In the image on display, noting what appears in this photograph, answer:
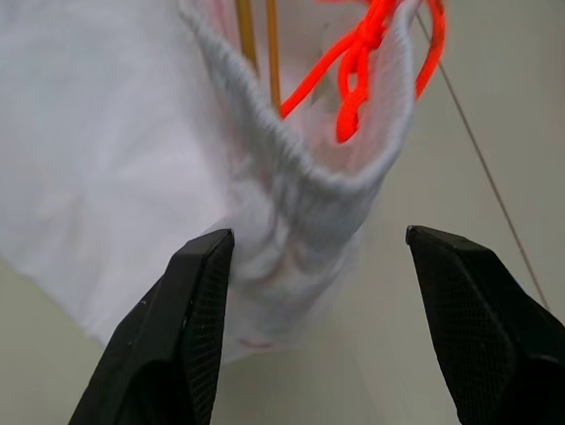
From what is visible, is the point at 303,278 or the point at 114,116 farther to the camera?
the point at 114,116

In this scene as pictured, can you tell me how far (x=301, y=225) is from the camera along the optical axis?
0.088 m

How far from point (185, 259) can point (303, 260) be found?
33 millimetres

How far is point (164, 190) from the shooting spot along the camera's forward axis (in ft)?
0.632

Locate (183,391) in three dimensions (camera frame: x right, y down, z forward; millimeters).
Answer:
(-16, 29, 62)

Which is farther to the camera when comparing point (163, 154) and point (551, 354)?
point (163, 154)

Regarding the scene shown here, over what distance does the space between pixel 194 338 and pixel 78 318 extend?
0.453ft

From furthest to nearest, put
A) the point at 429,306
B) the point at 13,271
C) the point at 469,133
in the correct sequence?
the point at 469,133 > the point at 13,271 > the point at 429,306

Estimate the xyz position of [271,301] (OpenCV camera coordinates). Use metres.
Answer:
(-0.003, 0.026, 0.113)

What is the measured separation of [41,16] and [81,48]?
0.023 metres

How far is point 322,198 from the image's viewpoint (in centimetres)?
8.1

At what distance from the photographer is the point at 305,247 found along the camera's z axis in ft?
0.310

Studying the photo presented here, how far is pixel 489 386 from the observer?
0.065 metres

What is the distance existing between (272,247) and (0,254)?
143mm

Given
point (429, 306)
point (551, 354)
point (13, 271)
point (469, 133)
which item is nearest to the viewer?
point (551, 354)

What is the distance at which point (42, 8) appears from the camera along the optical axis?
18.4 centimetres

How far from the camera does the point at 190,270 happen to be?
74 mm

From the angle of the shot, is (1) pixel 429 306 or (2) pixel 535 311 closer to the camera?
(2) pixel 535 311

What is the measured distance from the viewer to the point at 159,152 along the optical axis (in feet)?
0.636

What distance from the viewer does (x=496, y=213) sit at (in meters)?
0.312

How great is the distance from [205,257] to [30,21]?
0.178 m

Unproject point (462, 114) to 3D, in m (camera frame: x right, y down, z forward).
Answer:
(0.149, -0.081, 0.318)
